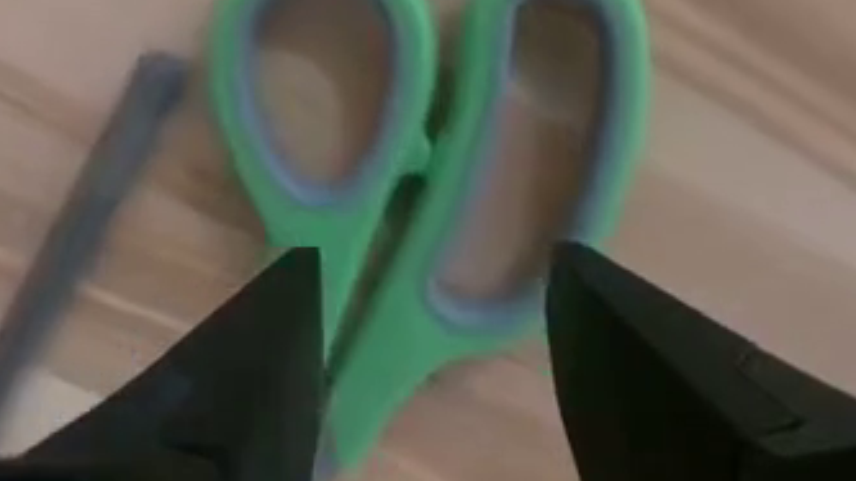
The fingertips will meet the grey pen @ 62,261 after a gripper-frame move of 6.6 centimeters to the left, 2.2 centimeters down and 4.4 centimeters forward.
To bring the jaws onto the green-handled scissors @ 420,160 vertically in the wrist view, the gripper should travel 0.1 centimeters up.
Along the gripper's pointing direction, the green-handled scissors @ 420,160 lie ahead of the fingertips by 3.8 centimeters.
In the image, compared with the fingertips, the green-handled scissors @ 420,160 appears higher.
